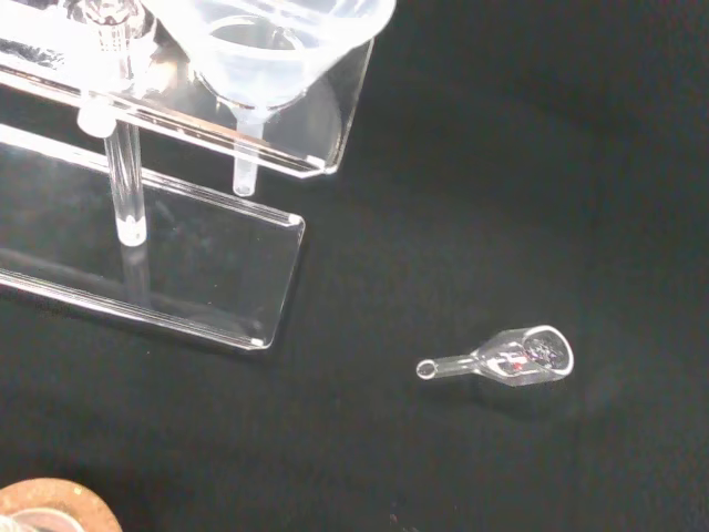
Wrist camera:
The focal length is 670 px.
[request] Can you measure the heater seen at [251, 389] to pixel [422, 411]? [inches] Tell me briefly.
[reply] This photo doesn't show any heater.
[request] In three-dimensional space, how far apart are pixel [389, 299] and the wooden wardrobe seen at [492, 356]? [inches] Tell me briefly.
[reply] I can't see the wooden wardrobe here.
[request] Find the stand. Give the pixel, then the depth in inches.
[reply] [211, 253], 16 in
